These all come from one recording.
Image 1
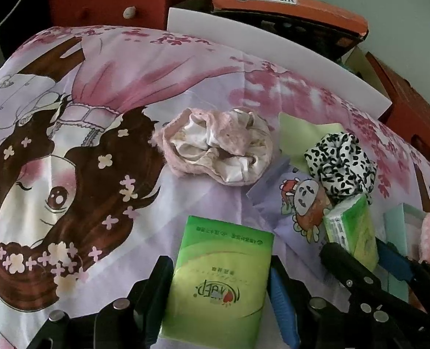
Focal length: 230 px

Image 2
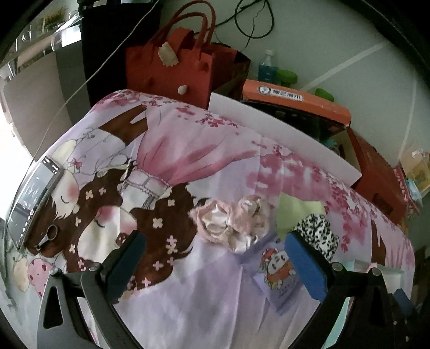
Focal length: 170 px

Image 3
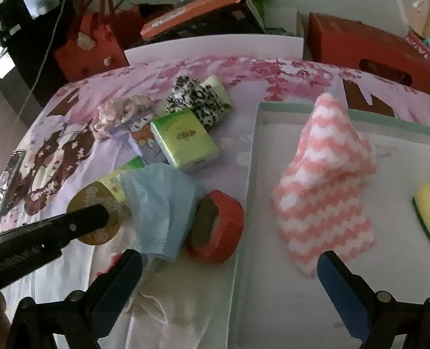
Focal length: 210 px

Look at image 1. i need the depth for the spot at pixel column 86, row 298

Approx. 4.3 inches.

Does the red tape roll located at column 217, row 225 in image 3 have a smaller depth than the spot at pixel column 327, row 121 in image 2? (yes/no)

Yes.

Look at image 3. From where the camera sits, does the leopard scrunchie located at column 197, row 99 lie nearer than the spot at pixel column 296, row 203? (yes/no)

No.

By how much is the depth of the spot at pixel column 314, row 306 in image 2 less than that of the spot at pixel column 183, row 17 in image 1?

6.0 inches.

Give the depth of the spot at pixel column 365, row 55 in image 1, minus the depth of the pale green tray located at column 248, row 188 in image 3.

12.3 inches.

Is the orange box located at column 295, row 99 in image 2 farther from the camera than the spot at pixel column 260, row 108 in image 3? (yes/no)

Yes.

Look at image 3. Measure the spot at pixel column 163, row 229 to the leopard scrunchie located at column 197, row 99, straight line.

Approx. 5.7 inches.

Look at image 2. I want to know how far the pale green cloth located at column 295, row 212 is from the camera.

Approx. 8.8 inches.

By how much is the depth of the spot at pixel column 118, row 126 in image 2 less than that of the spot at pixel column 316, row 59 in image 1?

1.8 inches.

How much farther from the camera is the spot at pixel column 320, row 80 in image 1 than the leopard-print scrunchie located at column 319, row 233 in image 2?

6.3 inches.

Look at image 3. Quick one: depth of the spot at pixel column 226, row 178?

Approx. 8.0 inches.

